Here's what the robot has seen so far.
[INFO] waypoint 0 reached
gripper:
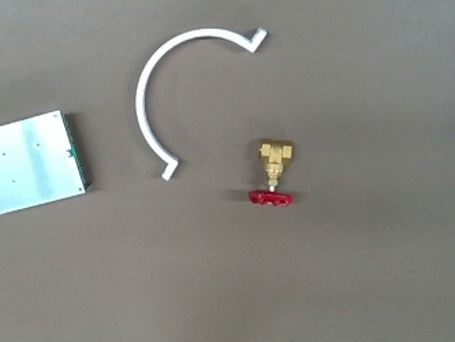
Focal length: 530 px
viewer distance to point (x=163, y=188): 63.6 cm
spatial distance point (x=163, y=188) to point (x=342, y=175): 21.2 cm
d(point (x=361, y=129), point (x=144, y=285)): 32.4 cm
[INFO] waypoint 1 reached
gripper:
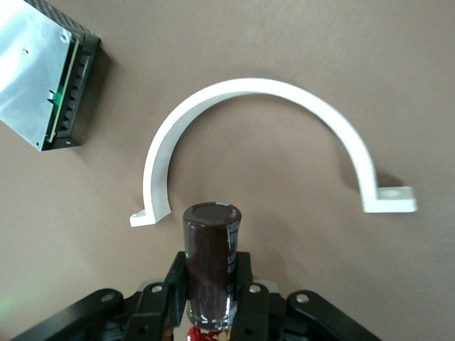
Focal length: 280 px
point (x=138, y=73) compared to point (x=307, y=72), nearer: point (x=307, y=72)
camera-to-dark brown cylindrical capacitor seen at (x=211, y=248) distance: 12.9 cm
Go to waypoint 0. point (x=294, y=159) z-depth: 63.5 cm
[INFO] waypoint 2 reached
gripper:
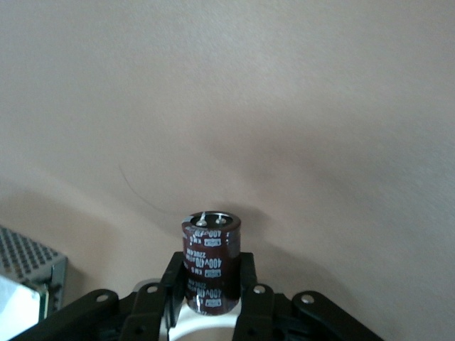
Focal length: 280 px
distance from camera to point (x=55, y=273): 21.1 cm
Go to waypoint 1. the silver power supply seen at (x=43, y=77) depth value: 20.3 cm
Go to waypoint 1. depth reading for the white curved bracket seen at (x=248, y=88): 16.8 cm
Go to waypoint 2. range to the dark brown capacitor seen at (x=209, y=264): 13.4 cm
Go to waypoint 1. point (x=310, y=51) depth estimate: 17.0 cm
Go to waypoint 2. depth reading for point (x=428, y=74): 13.5 cm
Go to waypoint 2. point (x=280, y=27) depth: 14.5 cm
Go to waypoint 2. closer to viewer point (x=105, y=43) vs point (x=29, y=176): point (x=105, y=43)
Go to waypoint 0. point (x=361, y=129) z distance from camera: 63.1 cm
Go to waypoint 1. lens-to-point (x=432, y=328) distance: 18.1 cm
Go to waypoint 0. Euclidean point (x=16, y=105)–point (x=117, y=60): 13.1 cm
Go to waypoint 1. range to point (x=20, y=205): 30.2 cm
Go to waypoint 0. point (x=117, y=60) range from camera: 59.7 cm
